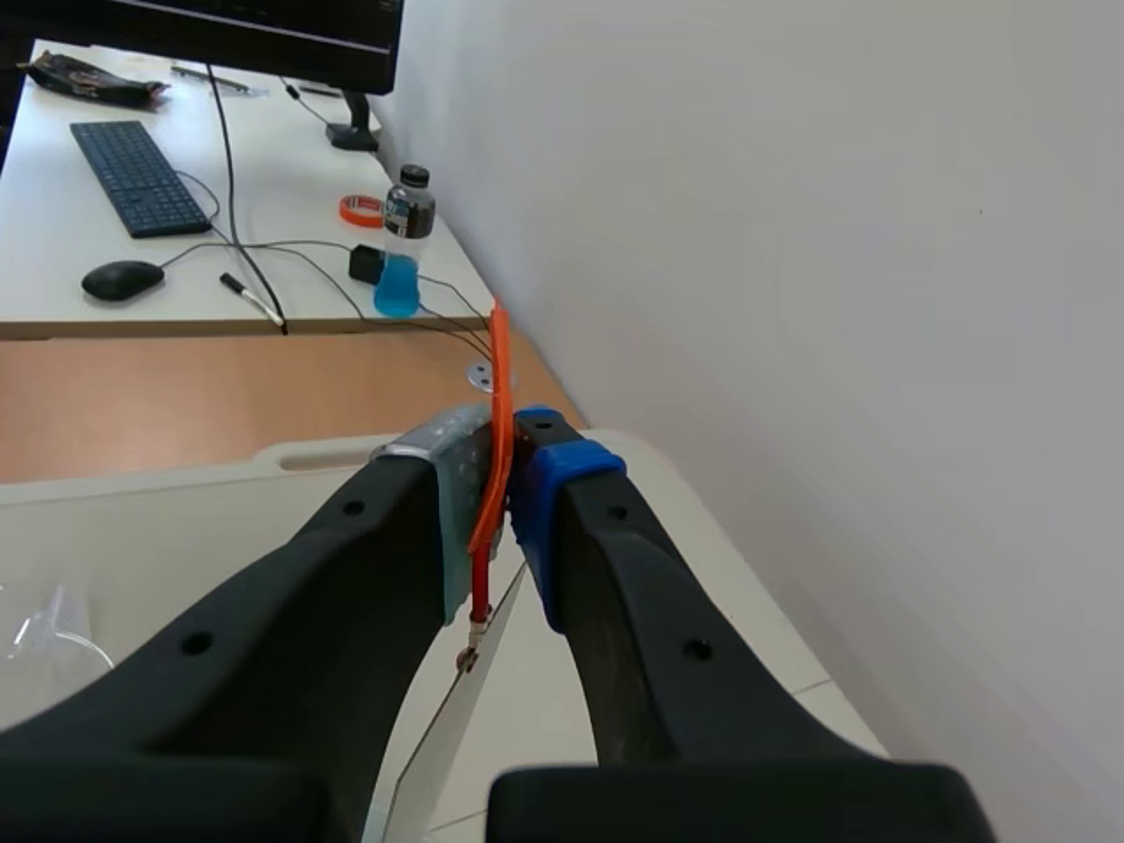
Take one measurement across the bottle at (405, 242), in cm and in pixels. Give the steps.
Actual span ≈ 22.4 cm
Endpoints: (398, 317), (414, 165)
Span in the image = √((414 − 398)² + (317 − 165)²) = 153 px
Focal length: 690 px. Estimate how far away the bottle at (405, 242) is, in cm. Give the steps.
Depth = focal length × actual span ÷ span in the image = 690 × 22.4 ÷ 153 = 101.0 cm
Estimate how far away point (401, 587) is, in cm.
9.4
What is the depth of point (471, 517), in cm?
11.8
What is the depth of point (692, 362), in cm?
78.5
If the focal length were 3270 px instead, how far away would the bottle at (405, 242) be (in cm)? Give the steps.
Depth = focal length × actual span ÷ span in the image = 3270 × 22.4 ÷ 153 = 478.7 cm
